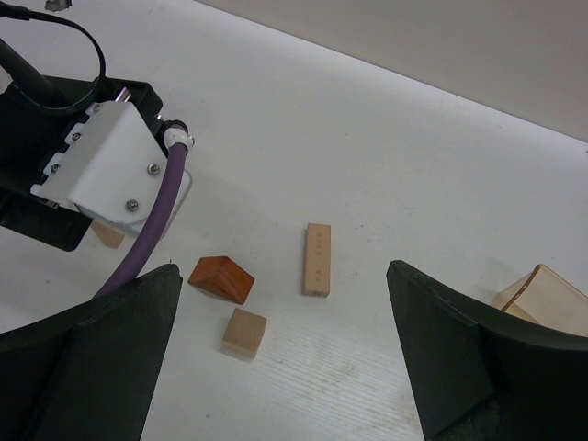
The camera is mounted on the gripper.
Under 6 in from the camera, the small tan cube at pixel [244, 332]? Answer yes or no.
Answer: no
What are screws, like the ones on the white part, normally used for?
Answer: Fastening parts together
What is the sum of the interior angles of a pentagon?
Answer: 540 degrees
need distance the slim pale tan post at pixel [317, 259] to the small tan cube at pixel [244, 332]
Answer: 4.1 in
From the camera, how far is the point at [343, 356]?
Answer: 13.1 in
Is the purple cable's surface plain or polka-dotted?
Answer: Plain
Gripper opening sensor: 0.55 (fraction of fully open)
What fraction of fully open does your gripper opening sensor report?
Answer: My gripper opening sensor reports 0.55 of fully open.
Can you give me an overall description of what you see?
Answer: Several small blocks in tan and reddish-brown lie on a pale surface, with a light tan box-like object at the right edge. Two dark gripper fingers reach in from the bottom corners. At the upper left is a black and white mechanical part with a purple cable.
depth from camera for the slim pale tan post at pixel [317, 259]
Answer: 14.4 in
